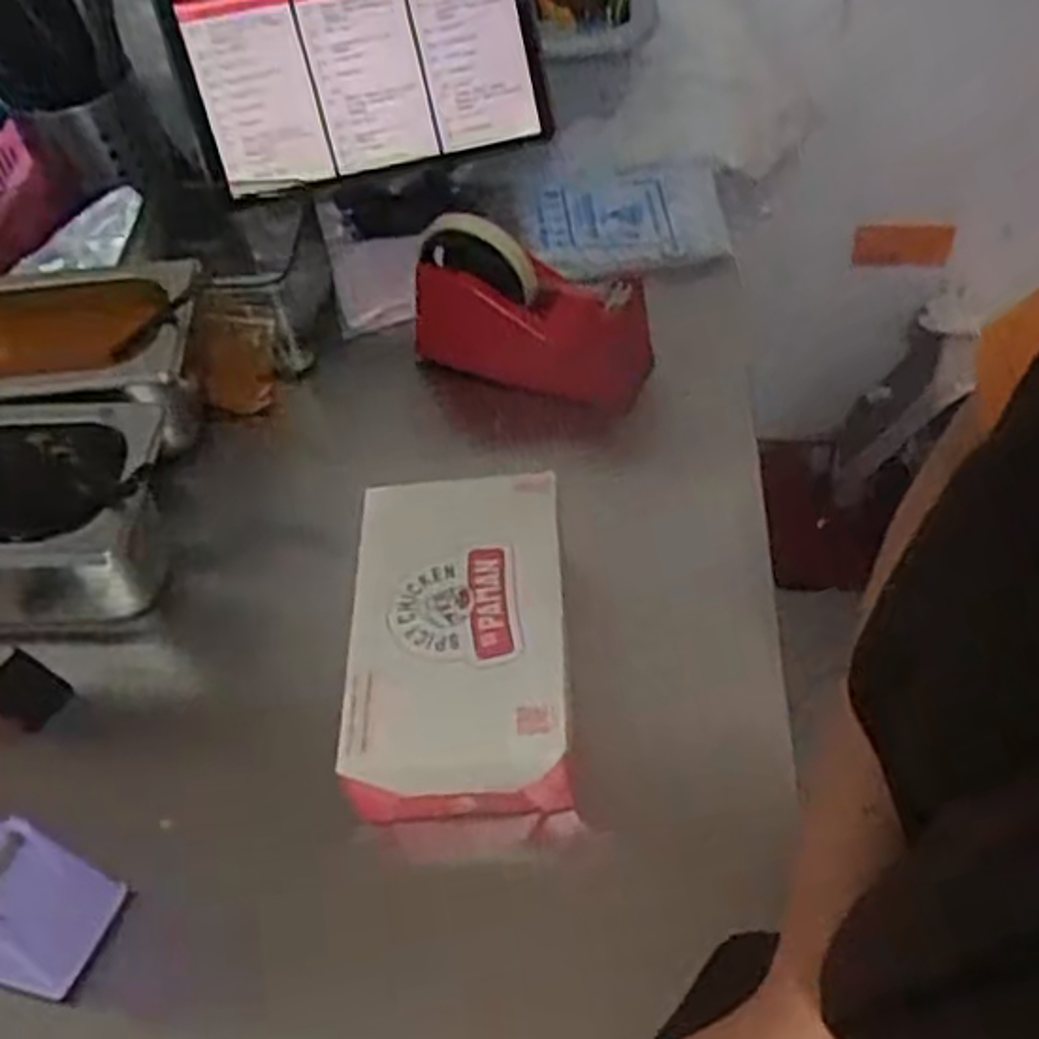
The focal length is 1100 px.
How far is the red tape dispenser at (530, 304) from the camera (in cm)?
72.5
